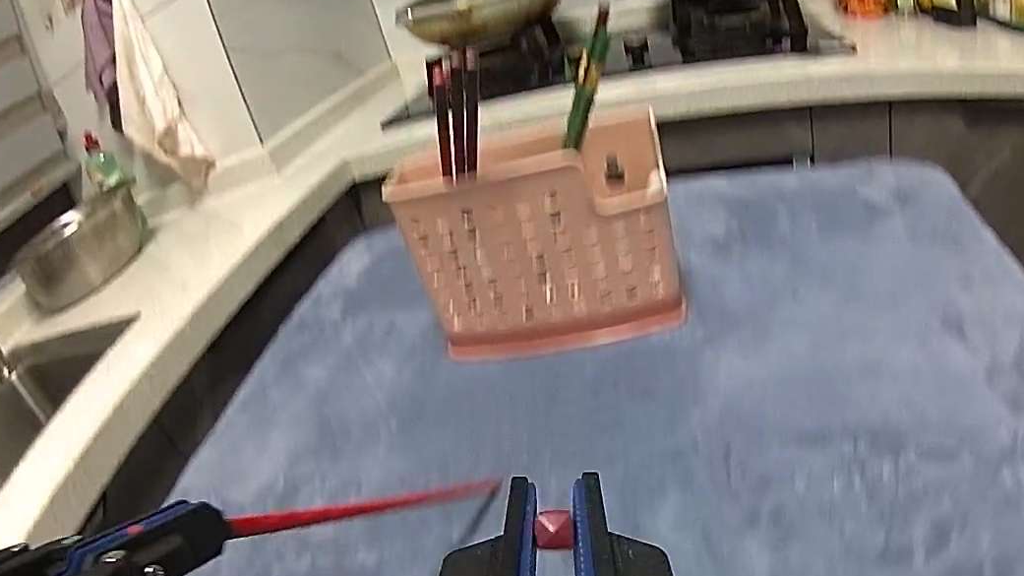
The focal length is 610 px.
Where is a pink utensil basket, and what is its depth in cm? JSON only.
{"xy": [550, 251], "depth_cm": 40.7}
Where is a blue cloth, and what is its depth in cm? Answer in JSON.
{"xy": [873, 442], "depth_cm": 31.5}
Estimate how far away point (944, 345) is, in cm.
35.4
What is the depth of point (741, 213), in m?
0.54
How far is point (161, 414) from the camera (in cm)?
50.9
